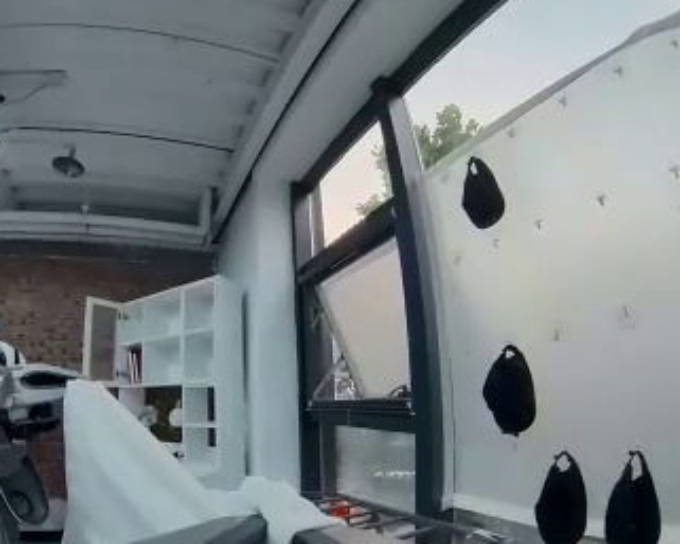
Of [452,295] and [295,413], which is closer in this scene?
[452,295]

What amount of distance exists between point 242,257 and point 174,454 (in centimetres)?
145.9

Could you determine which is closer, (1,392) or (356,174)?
(1,392)

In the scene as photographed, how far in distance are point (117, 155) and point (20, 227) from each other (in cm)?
99.2

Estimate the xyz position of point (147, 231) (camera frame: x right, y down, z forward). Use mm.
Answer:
(-1542, -399, 2389)

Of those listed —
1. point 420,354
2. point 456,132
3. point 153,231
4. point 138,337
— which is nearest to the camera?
point 420,354

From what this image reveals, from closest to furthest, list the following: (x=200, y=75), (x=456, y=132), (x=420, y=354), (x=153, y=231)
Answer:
1. (x=420, y=354)
2. (x=456, y=132)
3. (x=200, y=75)
4. (x=153, y=231)

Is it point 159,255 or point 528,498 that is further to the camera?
point 159,255

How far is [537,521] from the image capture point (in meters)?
0.662

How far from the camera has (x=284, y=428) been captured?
1.659 meters

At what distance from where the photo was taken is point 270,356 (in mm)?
1776

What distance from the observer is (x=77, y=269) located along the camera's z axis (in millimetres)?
2221

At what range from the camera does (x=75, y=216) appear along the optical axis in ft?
6.627

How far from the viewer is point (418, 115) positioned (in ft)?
4.821

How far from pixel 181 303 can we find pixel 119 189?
134.2 cm

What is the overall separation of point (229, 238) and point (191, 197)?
586 mm

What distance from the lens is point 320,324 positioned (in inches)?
75.88

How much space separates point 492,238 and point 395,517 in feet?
2.914

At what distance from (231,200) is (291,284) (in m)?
1.031

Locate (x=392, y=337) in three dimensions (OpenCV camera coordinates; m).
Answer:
(0.238, 0.281, 1.411)

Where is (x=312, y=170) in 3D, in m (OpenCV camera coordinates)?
(-0.169, -0.674, 2.172)

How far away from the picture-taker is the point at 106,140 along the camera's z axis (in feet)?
6.268

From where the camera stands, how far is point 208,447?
171.6 cm
